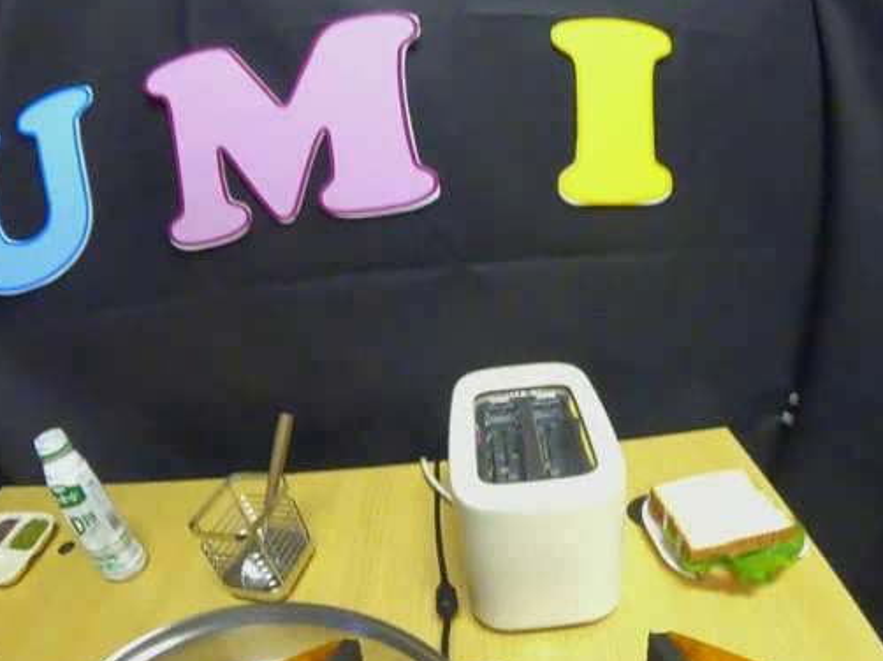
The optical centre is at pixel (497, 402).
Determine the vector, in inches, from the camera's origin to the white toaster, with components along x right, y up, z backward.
(1.2, -2.2, -16.5)
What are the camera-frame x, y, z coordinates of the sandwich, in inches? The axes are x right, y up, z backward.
(8.0, -4.7, -19.2)
